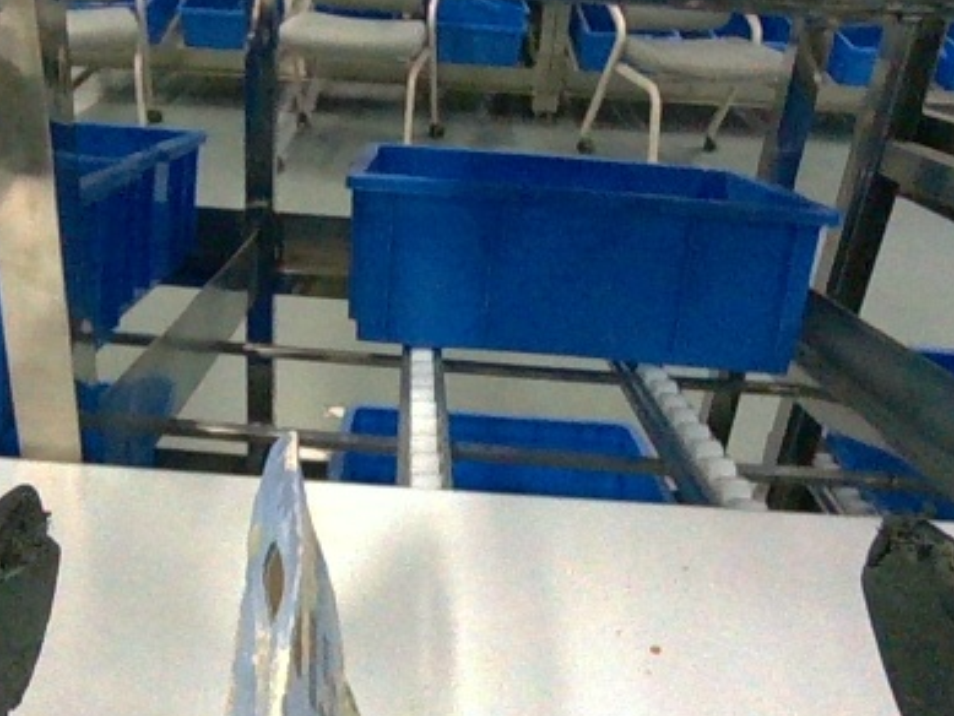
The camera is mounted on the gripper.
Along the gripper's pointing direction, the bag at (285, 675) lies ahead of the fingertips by 10.2 cm.
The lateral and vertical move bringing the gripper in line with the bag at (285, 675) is 3.6 cm to the left and 14.9 cm down.
